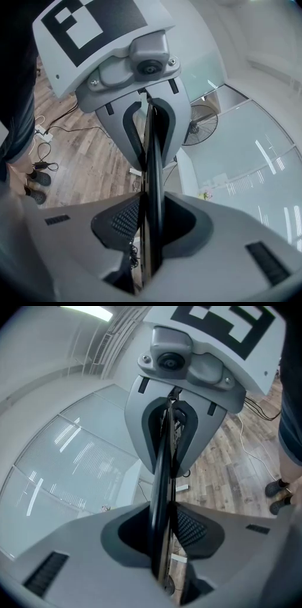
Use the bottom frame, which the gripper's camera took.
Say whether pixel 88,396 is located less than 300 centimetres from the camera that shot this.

Yes

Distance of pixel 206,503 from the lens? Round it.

~80 centimetres

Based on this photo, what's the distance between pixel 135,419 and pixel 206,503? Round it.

~109 centimetres

